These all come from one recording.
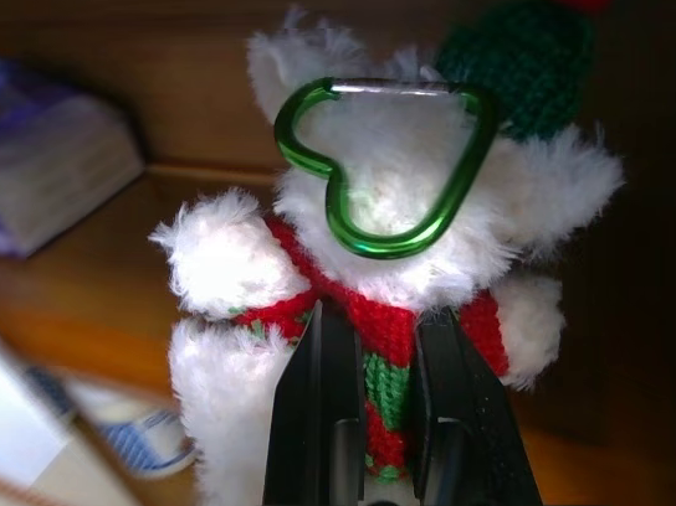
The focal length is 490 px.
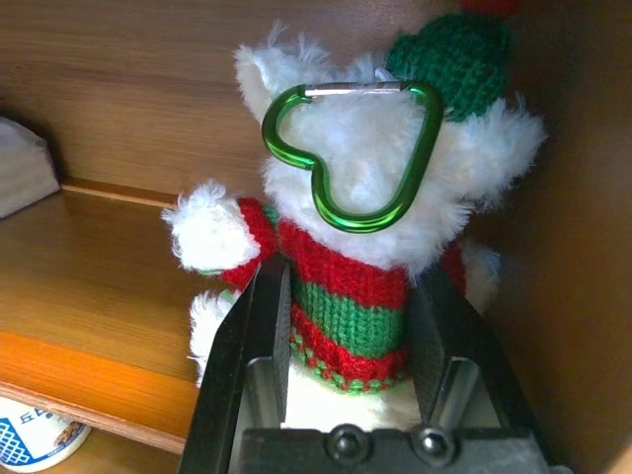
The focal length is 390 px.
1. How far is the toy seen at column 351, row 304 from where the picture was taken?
8.4 cm
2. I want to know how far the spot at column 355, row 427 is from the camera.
6.0 cm
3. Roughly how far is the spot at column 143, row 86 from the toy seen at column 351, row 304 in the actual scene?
23.2 cm
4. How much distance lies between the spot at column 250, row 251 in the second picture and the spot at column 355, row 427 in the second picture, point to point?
5.2 cm
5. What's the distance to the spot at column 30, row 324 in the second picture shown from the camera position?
18.9 cm
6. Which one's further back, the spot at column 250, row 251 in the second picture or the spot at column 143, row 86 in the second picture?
the spot at column 143, row 86 in the second picture
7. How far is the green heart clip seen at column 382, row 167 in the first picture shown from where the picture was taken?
8.4 cm
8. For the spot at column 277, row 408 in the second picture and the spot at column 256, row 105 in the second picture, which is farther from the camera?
the spot at column 256, row 105 in the second picture
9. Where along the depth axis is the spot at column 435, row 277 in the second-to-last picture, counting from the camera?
8.7 cm
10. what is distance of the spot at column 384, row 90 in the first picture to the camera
8.8 cm
